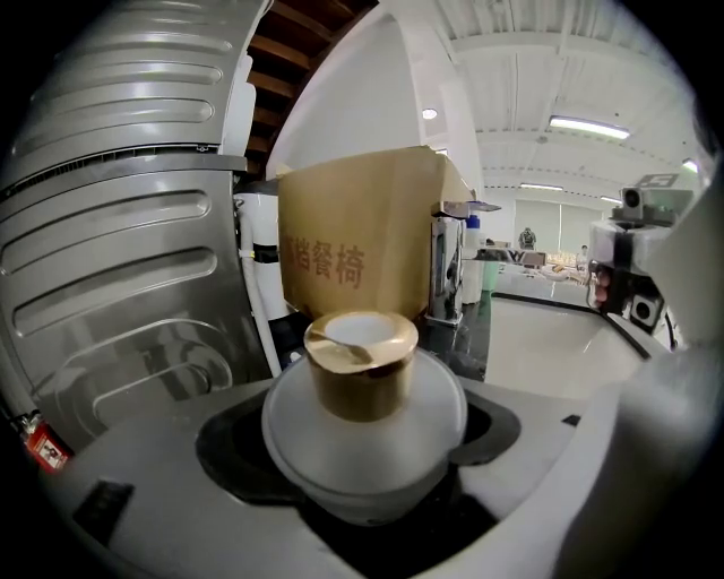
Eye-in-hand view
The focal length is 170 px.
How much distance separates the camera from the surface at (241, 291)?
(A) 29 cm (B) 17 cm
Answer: A
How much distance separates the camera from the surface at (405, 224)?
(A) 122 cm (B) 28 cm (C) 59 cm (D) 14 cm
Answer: B
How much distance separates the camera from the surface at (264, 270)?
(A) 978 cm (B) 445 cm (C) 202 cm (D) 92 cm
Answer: D
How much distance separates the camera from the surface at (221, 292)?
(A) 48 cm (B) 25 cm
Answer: B
